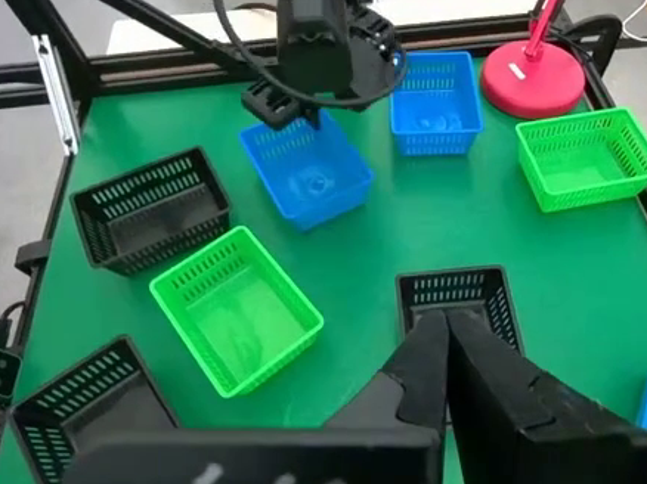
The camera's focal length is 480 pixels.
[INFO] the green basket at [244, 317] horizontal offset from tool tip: left: 0.17 m
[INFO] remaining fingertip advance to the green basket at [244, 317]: 0.36 m
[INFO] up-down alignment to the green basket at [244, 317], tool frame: down: 0.20 m
